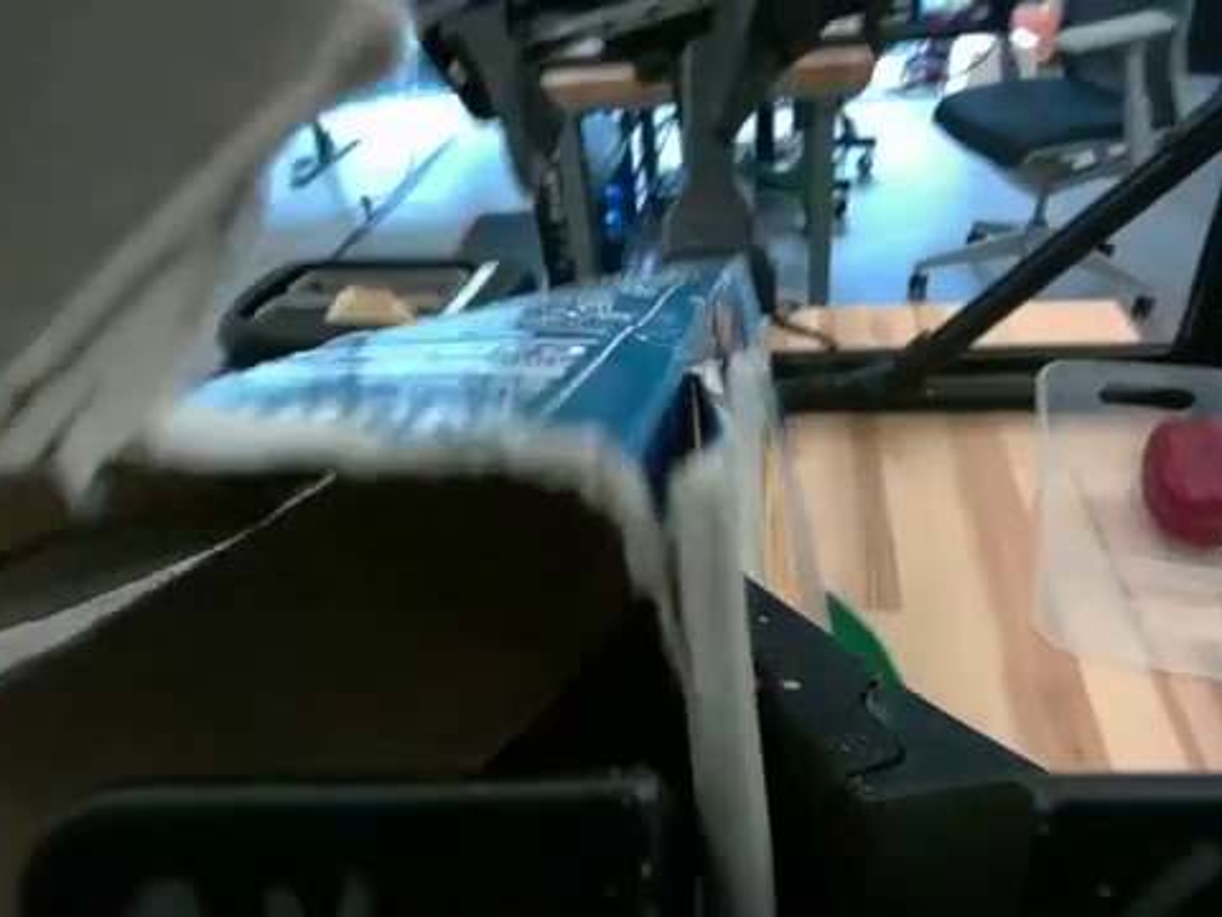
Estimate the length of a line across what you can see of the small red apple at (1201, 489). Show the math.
Actual size ≈ 8.1 cm
Edges: (1201, 419), (1201, 546)
Apparent size = 546 − 419 = 127 px
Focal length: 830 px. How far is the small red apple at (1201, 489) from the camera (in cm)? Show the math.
Distance from the camera = focal length × actual size / apparent size = 830 × 8.1 / 127 = 52.9 cm
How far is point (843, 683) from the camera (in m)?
0.072
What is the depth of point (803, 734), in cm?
6.6
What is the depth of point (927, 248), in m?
2.833
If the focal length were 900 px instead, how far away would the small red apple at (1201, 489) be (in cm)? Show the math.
Distance from the camera = focal length × actual size / apparent size = 900 × 8.1 / 127 = 57.4 cm
